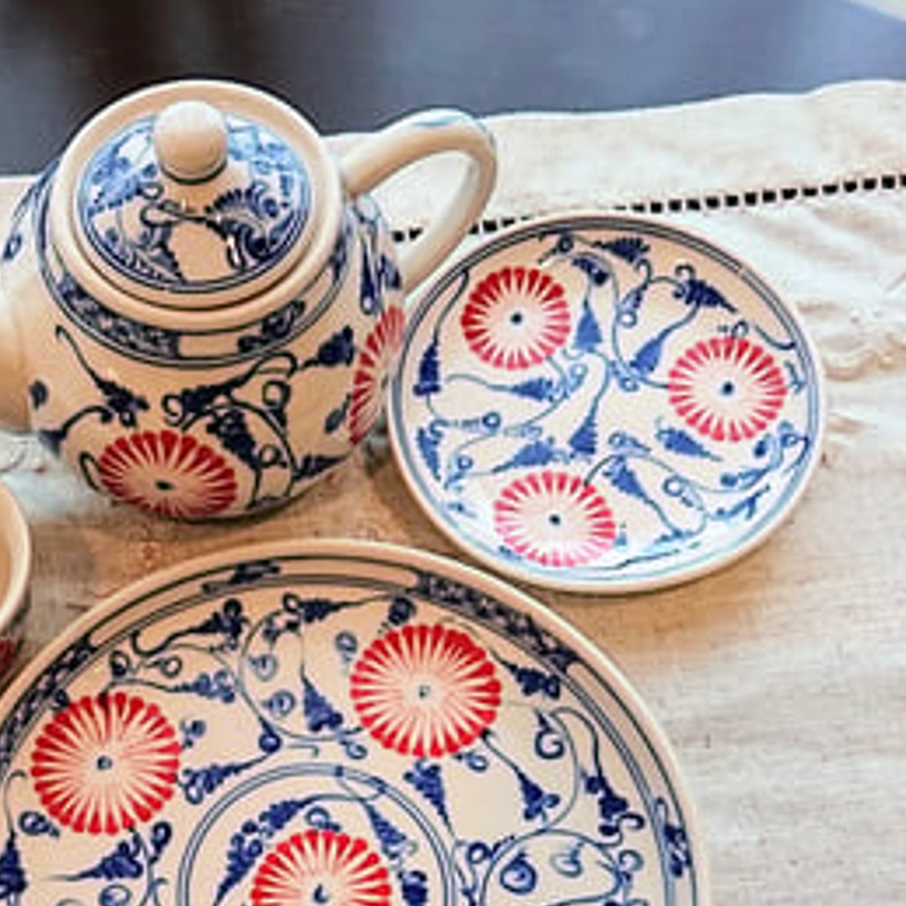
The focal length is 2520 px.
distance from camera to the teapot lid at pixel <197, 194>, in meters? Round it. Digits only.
0.61

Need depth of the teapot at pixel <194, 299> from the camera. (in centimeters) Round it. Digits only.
61

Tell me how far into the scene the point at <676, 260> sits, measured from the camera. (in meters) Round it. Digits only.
0.73

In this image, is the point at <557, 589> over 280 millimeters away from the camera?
Yes.

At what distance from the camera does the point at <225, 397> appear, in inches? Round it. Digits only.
25

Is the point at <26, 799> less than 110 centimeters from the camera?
Yes.

